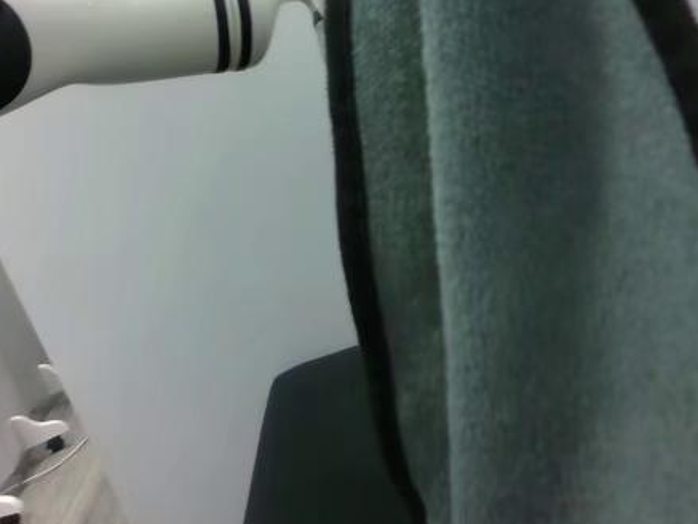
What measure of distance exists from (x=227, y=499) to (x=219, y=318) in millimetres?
184

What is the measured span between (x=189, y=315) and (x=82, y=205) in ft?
0.416

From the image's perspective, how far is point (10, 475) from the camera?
2.740 meters

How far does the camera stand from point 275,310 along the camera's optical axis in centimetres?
81.0

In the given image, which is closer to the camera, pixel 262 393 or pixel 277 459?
pixel 277 459

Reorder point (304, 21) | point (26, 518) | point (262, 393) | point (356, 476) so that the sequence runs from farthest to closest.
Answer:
point (26, 518), point (262, 393), point (304, 21), point (356, 476)

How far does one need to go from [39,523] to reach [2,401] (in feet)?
1.605

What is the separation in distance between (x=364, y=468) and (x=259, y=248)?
239mm

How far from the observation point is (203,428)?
0.866m

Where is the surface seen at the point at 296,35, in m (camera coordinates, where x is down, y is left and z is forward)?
(-0.171, 0.040, 0.727)

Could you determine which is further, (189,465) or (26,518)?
(26,518)

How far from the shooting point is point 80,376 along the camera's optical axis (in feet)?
2.831

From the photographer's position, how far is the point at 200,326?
32.48 inches

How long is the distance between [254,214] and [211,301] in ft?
0.289

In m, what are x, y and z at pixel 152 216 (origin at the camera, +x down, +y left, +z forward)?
(-0.037, 0.160, 0.789)

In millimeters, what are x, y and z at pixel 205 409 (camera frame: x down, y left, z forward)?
(130, 126, 858)

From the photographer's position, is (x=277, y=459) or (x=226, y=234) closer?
(x=277, y=459)

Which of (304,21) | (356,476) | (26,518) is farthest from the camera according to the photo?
(26,518)

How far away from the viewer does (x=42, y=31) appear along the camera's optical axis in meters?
0.419

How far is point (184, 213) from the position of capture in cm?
78.5

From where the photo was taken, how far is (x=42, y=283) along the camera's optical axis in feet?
2.713

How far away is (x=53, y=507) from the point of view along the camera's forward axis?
2.489m

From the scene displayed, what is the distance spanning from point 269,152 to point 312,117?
45 millimetres
